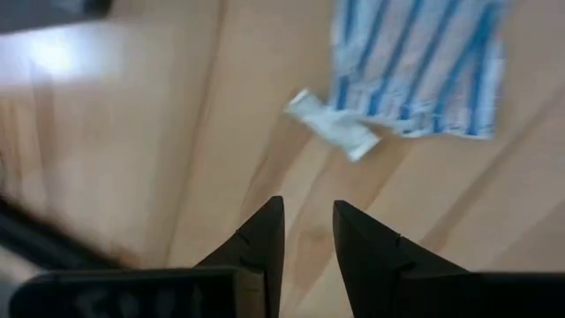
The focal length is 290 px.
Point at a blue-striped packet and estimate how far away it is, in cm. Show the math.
Position in the image: (415, 71)
Opposite edges: (333, 65), (501, 69)
Size in pixels = sqrt((501 - 333)^2 + (69 - 65)^2) = 168 px
Real size: about 8.8 cm
Depth = focal length * real size / size in pixels = 290 * 8.8 / 168 = 15.2 cm
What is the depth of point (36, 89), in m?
0.26
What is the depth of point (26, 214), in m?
0.36
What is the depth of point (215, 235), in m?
0.28
